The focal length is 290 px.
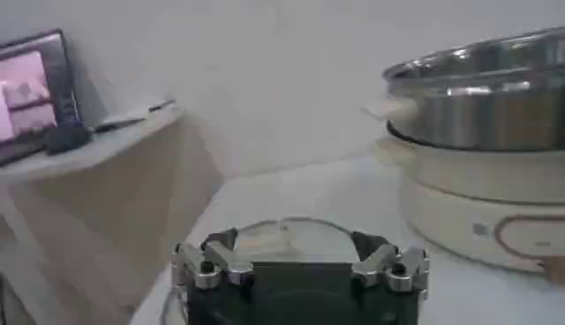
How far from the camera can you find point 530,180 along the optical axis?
263 mm

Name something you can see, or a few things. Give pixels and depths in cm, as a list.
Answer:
- lit screen [33, 93]: 70.8 cm

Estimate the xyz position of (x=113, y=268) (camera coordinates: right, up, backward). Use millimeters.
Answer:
(-563, -355, -975)

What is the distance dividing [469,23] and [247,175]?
1.970ft

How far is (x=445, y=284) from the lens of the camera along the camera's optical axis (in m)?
0.33

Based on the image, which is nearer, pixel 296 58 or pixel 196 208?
pixel 296 58

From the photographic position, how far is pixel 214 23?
2.159ft

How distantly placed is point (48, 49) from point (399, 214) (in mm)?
848

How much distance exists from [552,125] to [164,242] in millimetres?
932

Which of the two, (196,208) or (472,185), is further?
(196,208)

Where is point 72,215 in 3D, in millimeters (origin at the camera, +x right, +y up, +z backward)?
(-651, -166, -905)

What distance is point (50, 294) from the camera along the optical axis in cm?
102.1

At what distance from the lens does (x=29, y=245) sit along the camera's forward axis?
37.63 inches

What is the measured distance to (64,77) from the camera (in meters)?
0.69

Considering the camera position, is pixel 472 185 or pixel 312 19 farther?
pixel 312 19

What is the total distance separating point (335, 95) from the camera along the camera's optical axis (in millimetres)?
688

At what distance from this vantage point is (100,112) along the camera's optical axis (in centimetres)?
77.2

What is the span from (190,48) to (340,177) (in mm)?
461
